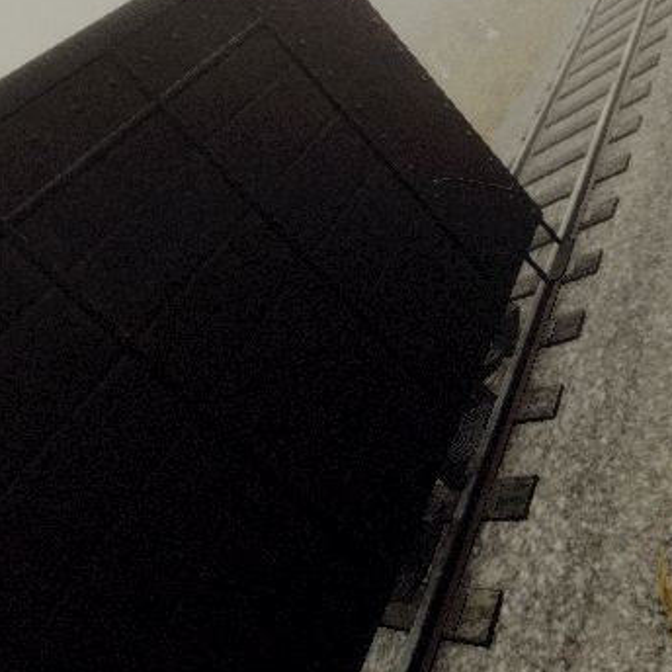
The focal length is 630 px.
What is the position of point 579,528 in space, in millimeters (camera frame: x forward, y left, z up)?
(5032, -1786, -1405)

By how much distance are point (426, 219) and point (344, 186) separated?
856 millimetres

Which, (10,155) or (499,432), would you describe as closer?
(10,155)

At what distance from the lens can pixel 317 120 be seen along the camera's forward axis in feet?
15.2

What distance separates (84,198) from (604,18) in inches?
562

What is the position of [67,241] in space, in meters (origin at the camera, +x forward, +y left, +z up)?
(3.19, 1.45, 0.52)

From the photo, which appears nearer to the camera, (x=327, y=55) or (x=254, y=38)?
(x=254, y=38)

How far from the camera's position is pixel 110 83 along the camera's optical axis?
358 cm

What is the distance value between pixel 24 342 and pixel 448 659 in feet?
12.5

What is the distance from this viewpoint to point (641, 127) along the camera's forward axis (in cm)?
890

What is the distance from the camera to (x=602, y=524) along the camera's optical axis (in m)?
4.99

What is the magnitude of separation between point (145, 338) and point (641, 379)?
4.42 m

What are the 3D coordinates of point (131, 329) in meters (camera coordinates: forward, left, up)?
(3.31, 1.12, 0.05)

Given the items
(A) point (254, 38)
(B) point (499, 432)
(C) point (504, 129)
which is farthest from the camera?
(C) point (504, 129)

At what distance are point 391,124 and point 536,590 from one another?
12.3ft

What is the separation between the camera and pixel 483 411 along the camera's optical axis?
5754 mm

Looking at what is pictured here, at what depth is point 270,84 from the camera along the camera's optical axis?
4420mm

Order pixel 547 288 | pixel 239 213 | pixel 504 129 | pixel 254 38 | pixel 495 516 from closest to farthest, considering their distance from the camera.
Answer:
pixel 239 213 → pixel 254 38 → pixel 495 516 → pixel 547 288 → pixel 504 129

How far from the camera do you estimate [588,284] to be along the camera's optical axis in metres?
7.07

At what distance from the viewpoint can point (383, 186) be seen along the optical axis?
4.92 meters

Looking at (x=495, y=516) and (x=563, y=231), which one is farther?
(x=563, y=231)

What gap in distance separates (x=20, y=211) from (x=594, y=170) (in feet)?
25.8

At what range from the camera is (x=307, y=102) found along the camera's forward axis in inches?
182
